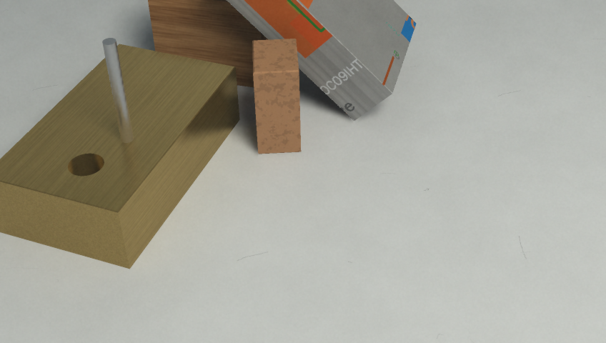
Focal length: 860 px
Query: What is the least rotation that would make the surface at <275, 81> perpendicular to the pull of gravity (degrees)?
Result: ~90°
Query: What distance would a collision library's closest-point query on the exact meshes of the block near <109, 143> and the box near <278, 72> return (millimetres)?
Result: ~12 millimeters
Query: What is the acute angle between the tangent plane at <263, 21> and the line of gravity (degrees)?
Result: ~0°
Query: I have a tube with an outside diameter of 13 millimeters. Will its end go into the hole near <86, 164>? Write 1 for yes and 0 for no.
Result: 1
